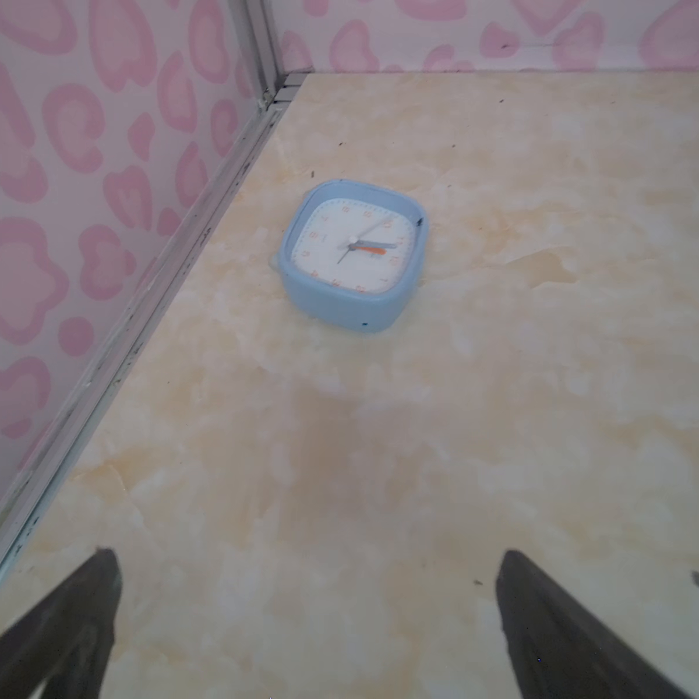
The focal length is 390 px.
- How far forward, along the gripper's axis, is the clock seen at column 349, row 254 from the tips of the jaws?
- 19.4cm
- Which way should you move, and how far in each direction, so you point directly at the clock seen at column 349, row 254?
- Right: 3.2cm, up: 2.4cm
